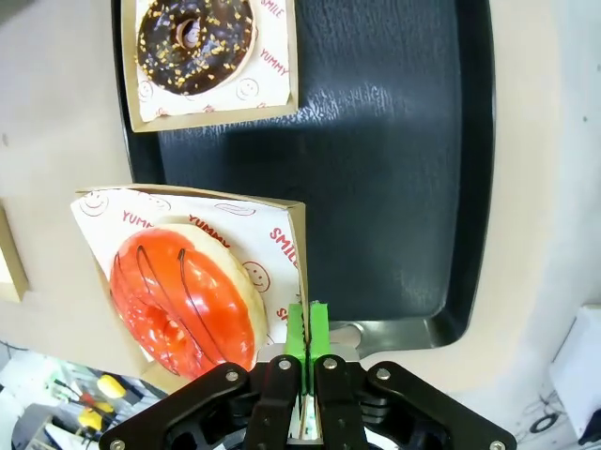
Query: Along the viewing direction, how far away is point 427,308?
Result: It's about 31.0 centimetres away.
Query: Based on this photo, what's the distance between point 79,262 and point 280,373?
Result: That's roughly 35.8 centimetres.
Query: How distant is point 427,308 from point 52,177?
Result: I get 42.2 centimetres.
Query: Compute the depth of point 344,190 in camera coordinates.
Result: It's 27.2 centimetres away.
Query: Can you tell if point 280,373 is more than 22 centimetres away from the camera? Yes or no?
Result: no
